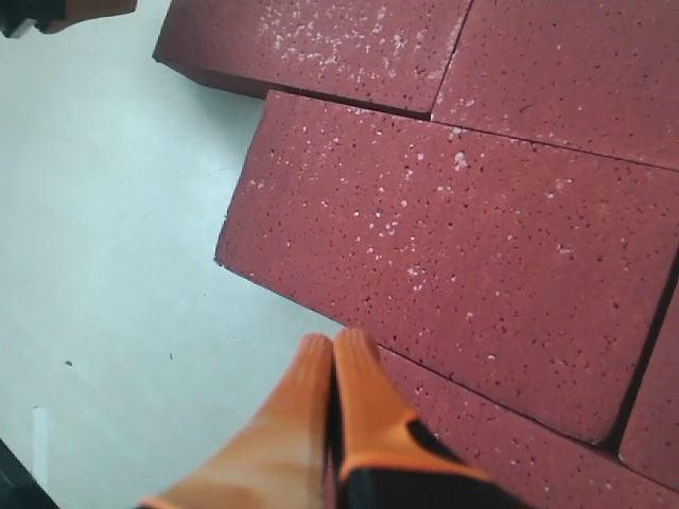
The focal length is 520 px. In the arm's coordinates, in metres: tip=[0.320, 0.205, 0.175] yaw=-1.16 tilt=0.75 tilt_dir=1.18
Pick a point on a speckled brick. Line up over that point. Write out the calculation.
Speckled brick: at (503, 262)
Going straight down, the gripper lands at: (498, 345)
Gap right in the image ~ 0.003 m
Gap up in the image ~ 0.038 m
Image right, in the arm's axes = (cos(yaw), sin(yaw)) = (cos(-1.16), sin(-1.16)) = (0.399, -0.917)
Image up, in the arm's axes = (-sin(yaw), cos(yaw)) = (0.917, 0.399)
Move = gap right * image right + gap up * image up = 0.003 * (0.399, -0.917) + 0.038 * (0.917, 0.399) = (0.036, 0.012) m
Target = tip + move = (0.320, 0.205) + (0.036, 0.012) = (0.356, 0.217) m
Length of the move = sqrt(0.036**2 + 0.012**2) = 0.038 m
Lined up before moving (within 0.02 m)? 0.038 >= 0.02, so no
